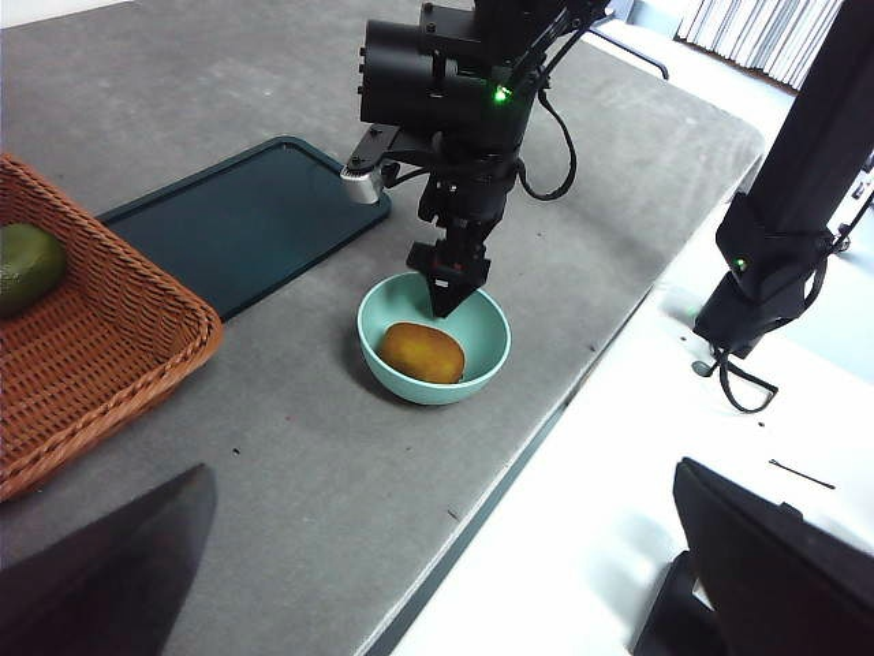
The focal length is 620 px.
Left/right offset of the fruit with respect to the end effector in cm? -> Something like 2.1 cm left.
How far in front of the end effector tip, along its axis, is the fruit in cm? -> Something like 33.6 cm.
